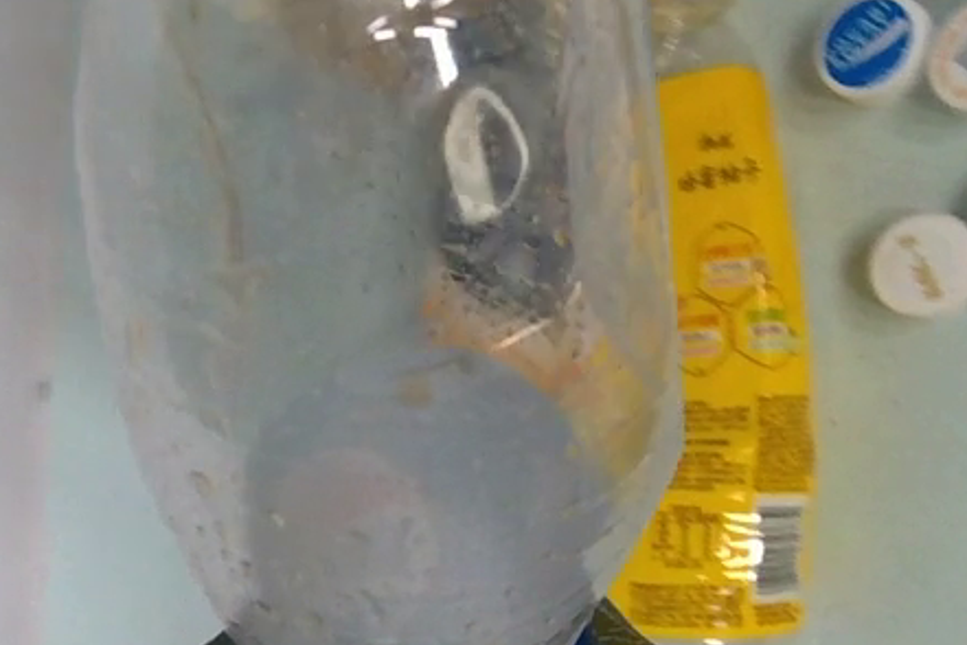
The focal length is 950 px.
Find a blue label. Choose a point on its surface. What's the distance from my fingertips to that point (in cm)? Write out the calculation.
Where the fingertips would meet: pixel (440, 572), depth: about 14.9 cm
Blue label: pixel (871, 31), depth: about 26.4 cm
Ahead = object depth - fingertip depth = 26.4 - 14.9 = 11.5 cm
Right of the fingertips: about 12.0 cm
Down from the fingertips: about -13.9 cm
Straight-line distance = sqrt(ahead^2 + right^2 + down^2) = sqrt(11.5^2 + 12.0^2 + (-13.9)^2) = 21.7 cm
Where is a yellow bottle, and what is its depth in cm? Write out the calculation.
Location: (711, 584)
Edges: (707, 637), (738, 37)
Size in the image = sqrt((738 - 707)^2 + (637 - 37)^2) = 601 px
True size: about 18.5 cm
Distance from the camera = focal length * true size / size in the image = 950 * 18.5 / 601 = 29.2 cm
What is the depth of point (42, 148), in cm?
61.5
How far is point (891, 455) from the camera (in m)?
0.288
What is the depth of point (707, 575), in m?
0.272
